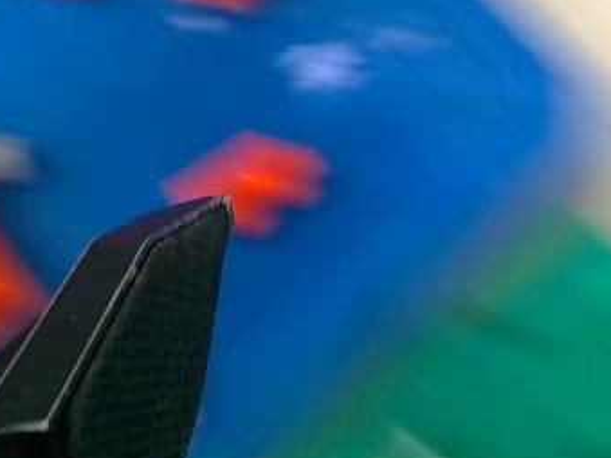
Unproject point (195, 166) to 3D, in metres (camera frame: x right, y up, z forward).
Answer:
(-0.032, 0.019, 0.214)

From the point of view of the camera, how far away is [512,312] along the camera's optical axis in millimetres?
166

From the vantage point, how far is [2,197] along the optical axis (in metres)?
0.210

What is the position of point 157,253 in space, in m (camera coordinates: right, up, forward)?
(-0.016, -0.002, 0.078)

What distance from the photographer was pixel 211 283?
0.317ft

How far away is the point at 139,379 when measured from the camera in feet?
0.241

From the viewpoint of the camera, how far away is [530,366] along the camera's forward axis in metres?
0.167

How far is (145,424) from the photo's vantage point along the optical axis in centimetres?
7.5

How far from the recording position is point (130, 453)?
0.072 metres

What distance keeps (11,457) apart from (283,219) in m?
0.148

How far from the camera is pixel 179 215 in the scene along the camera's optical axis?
3.53 inches

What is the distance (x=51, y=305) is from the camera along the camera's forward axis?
0.236 feet

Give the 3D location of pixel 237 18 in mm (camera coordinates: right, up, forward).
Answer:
(-22, 68, 229)
